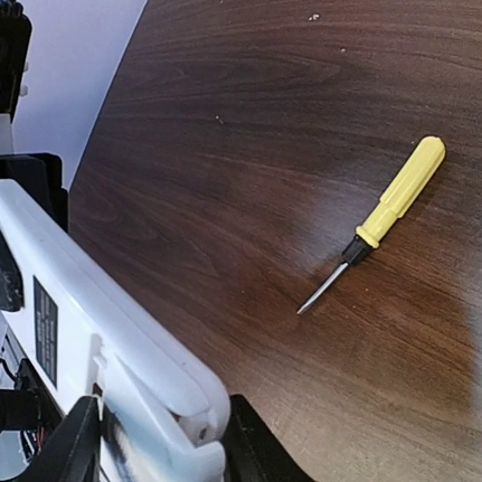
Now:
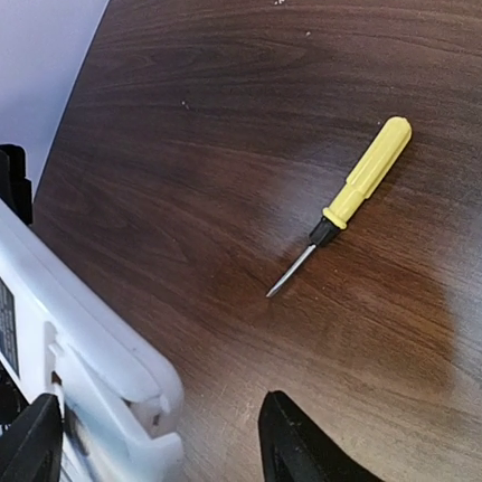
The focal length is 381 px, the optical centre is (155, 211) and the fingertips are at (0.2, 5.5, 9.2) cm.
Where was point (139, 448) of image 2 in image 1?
[184, 457]
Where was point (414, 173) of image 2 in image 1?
[447, 193]
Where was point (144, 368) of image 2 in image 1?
[195, 383]
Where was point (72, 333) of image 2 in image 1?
[119, 346]
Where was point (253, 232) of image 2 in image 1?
[285, 248]
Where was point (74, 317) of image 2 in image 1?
[123, 330]
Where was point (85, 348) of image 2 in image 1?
[133, 361]
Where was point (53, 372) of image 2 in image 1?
[94, 384]
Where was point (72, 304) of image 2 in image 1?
[120, 318]
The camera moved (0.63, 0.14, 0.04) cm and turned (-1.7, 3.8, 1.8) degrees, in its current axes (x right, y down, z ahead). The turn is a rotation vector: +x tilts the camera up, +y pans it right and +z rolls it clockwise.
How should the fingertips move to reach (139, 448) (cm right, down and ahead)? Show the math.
Same point in image 1: (184, 457)
Lens distortion: too large to triangulate
Estimated depth ≈ 6.5 cm
Right of the camera ≈ -0.3 cm
Down from the camera ≈ 4.7 cm
From the fingertips = (right, down, depth) − fingertips = (-0.3, 4.7, 6.5) − (0.2, 5.5, 9.2) = (-0.5, -0.8, -2.7) cm
Between the fingers? no
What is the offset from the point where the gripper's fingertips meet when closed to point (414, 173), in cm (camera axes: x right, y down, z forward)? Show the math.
Same point in image 1: (447, 193)
Lens distortion: too large to triangulate
Estimated depth ≈ 19.8 cm
Right of the camera ≈ 16.1 cm
Down from the camera ≈ -2.3 cm
From the fingertips = (right, down, depth) − fingertips = (16.1, -2.3, 19.8) − (0.2, 5.5, 9.2) = (15.9, -7.8, 10.6) cm
Between the fingers? no
